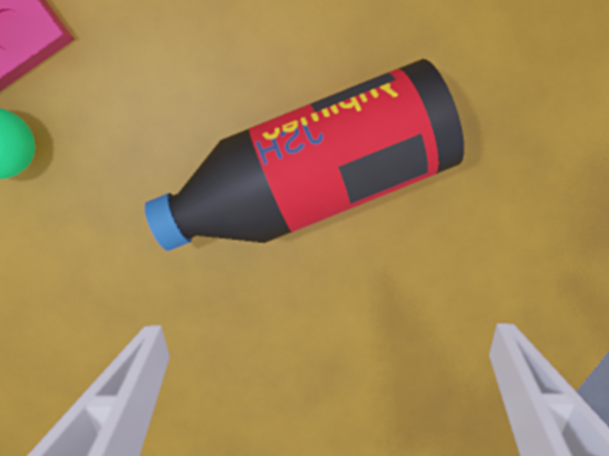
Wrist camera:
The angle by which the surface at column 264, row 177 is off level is 8 degrees.
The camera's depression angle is 81 degrees.
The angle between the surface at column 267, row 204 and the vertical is 73 degrees.
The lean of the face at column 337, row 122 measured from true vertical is 59 degrees.
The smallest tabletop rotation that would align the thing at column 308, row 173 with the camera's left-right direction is 22 degrees.
